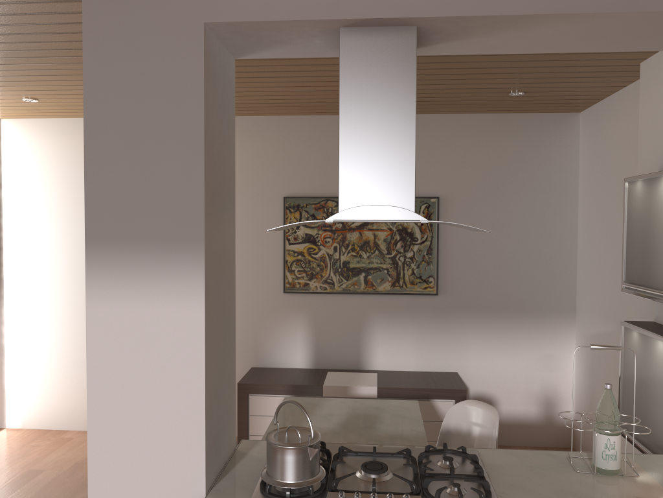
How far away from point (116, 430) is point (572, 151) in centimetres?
400

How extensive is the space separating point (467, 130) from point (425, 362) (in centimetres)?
192

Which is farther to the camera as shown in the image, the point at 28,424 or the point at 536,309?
the point at 28,424

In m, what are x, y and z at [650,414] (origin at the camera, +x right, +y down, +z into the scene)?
(1.50, 0.78, 2.70)

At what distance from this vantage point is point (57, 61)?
126 inches

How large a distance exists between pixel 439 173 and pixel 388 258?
2.64 feet

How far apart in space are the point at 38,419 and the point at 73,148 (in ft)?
7.79

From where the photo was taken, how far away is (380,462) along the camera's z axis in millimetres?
2068

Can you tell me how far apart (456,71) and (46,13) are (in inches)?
84.9

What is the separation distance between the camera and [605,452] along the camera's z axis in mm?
2033

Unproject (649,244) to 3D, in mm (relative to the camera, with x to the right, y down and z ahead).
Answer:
(1510, -23, 2724)

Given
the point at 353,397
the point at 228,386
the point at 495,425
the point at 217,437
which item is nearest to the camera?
the point at 217,437

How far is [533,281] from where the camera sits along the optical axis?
15.2 feet

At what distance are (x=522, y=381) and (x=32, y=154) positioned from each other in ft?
15.0

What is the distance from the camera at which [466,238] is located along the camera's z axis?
15.3 ft

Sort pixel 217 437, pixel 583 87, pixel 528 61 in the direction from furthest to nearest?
pixel 583 87 > pixel 528 61 > pixel 217 437

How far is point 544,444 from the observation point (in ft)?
15.4

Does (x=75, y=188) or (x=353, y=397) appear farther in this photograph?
(x=75, y=188)

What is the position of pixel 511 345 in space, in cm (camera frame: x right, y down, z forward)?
(147, 79, 468)

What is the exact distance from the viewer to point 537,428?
185 inches

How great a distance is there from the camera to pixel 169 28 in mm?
1828

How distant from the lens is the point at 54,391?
501 centimetres
